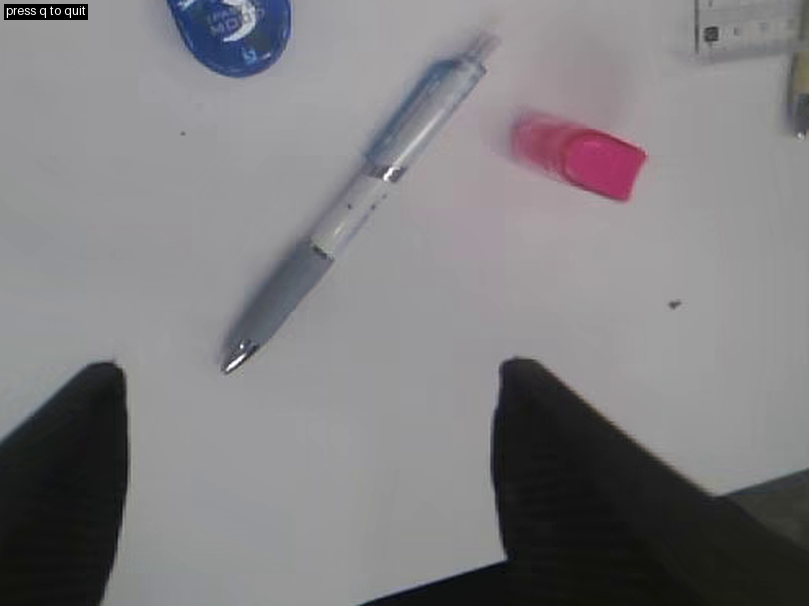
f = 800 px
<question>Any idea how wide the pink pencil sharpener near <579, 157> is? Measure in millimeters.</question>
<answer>19</answer>
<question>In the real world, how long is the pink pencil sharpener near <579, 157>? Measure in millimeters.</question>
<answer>46</answer>
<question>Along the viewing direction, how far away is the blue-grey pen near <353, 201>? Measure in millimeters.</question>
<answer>277</answer>
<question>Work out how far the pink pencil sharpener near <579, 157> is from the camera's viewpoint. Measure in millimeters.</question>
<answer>256</answer>
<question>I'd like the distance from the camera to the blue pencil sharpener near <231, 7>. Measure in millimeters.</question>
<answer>247</answer>
